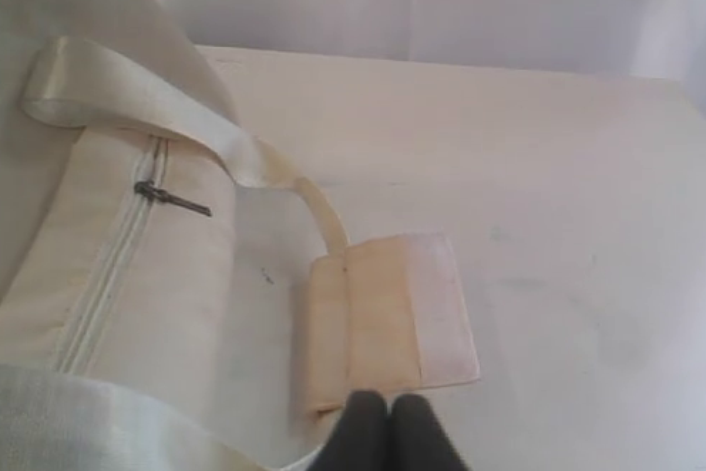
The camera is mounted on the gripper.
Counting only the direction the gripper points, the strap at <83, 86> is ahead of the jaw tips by 260mm.
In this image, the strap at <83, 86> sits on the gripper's left.
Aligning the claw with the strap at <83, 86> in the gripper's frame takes 149mm left and 30mm up.
